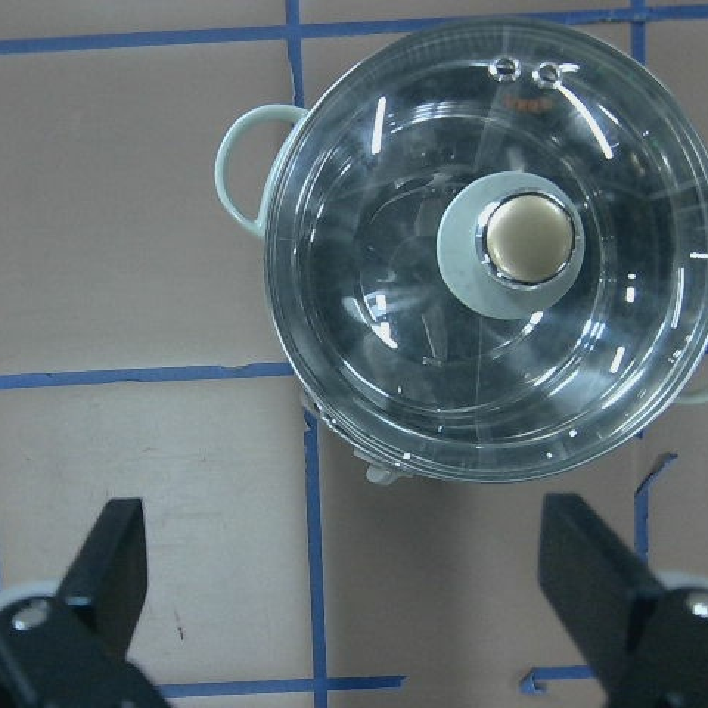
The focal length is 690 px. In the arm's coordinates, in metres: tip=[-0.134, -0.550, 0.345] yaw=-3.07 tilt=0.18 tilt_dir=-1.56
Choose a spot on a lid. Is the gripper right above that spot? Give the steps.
Lid: at (497, 229)
Spot straight below the gripper: (319, 412)
Offset right in the picture: about 0.077 m
Offset up in the picture: about 0.086 m
Picture right, in the arm's axes = (cos(yaw), sin(yaw)) = (cos(-3.07), sin(-3.07)) = (-0.997, -0.072)
Picture up, in the arm's axes = (-sin(yaw), cos(yaw)) = (0.072, -0.997)
Move = offset right * picture right + offset up * picture up = 0.077 * (-0.997, -0.072) + 0.086 * (0.072, -0.997) = (-0.071, -0.091) m
New position = tip + move = (-0.134, -0.550) + (-0.071, -0.091) = (-0.205, -0.641) m
Distance to move = sqrt((-0.071)^2 + (-0.091)^2) = 0.115 m
Lined up (within 0.02 m)? 0.115 >= 0.02, so no
